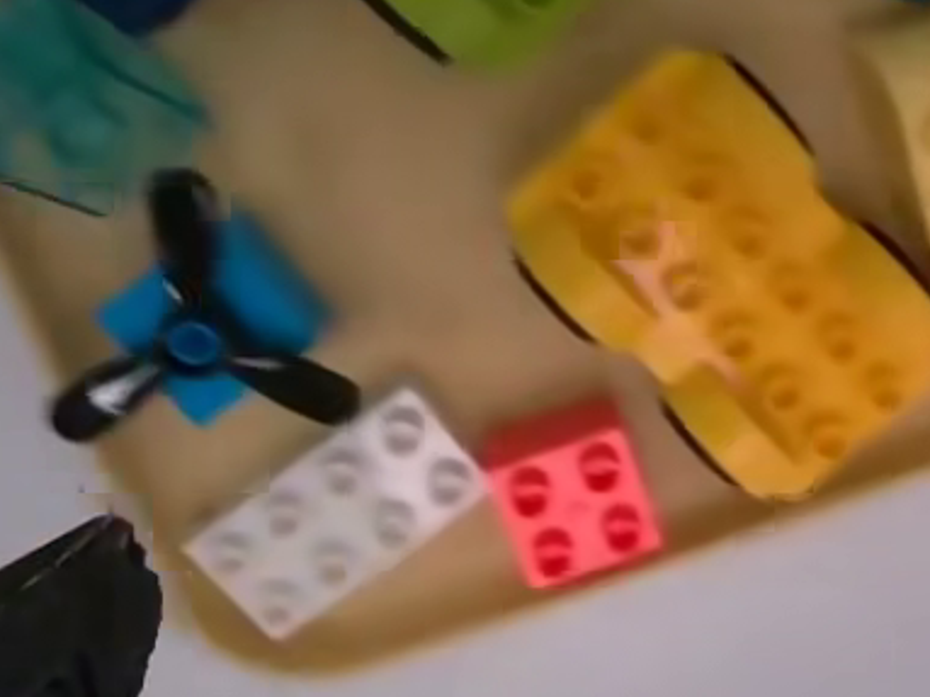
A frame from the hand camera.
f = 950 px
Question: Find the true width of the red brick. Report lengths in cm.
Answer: 3.2

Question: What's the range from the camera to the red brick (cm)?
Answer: 20.9

